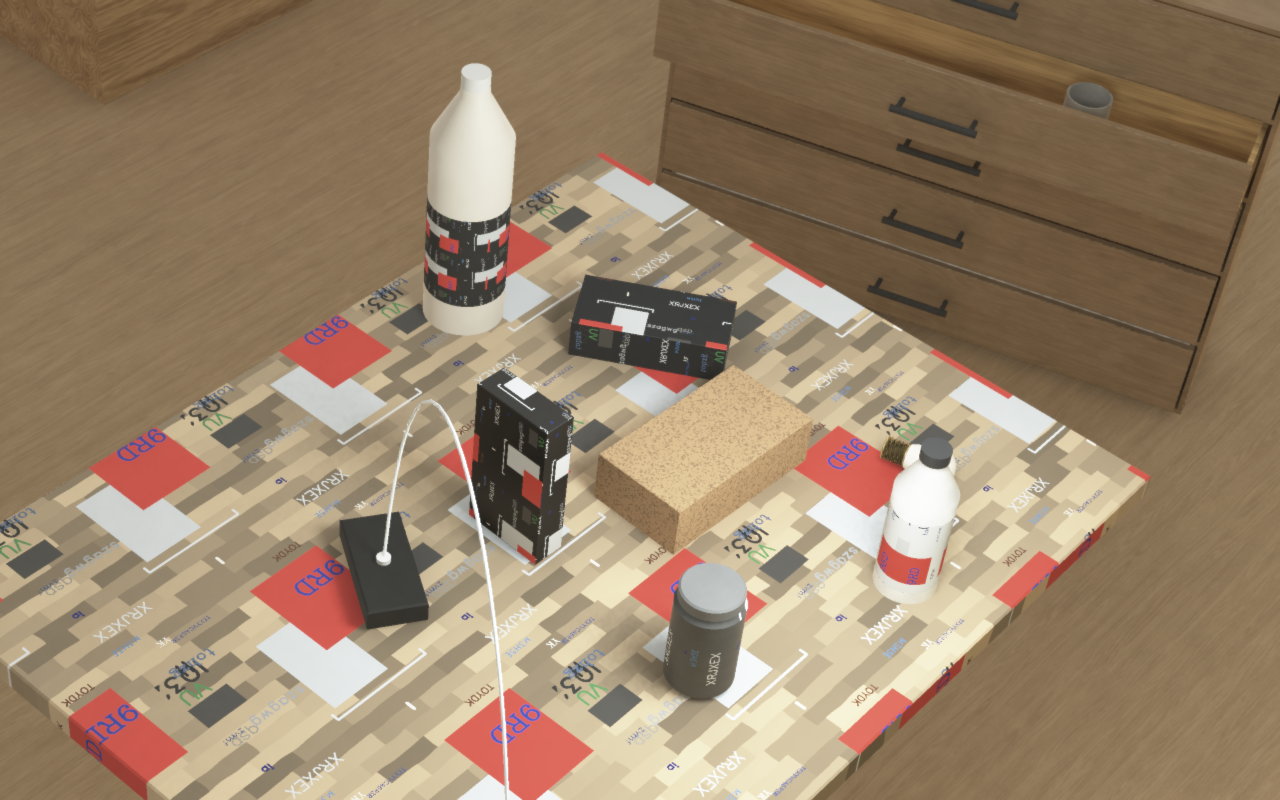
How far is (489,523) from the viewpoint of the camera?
2.304 metres

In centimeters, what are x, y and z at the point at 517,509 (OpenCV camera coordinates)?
(-11.8, 10.5, 225.7)

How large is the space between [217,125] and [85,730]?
2.012m

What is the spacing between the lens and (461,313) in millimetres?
2502

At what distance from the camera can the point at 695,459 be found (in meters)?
2.325

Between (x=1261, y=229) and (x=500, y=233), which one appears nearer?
(x=500, y=233)

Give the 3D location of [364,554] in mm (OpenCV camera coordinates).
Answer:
(-263, 147, 2237)

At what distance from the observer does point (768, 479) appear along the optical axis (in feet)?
7.818

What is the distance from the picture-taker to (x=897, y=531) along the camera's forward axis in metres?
2.237

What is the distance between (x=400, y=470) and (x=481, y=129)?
1.157 feet

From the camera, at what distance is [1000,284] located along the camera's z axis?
141.72 inches

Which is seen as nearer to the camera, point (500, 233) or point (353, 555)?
point (353, 555)

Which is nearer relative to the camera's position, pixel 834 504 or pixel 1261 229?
pixel 834 504

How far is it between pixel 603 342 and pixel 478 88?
1.042 ft

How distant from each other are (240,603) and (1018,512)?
0.791 metres

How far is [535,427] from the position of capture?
2.172 metres

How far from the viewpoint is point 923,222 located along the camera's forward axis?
3581 mm

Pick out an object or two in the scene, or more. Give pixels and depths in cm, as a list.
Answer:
- box [702,458]: 232.7 cm
- bottle [468,209]: 240.8 cm
